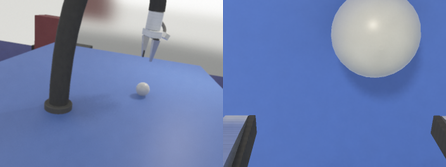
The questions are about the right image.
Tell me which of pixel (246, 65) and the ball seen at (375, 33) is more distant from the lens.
pixel (246, 65)

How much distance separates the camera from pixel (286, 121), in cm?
27.8 cm

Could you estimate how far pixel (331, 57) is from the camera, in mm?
255 mm

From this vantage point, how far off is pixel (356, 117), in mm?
277 mm

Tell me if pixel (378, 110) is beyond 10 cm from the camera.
yep

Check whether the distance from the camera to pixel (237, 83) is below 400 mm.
yep

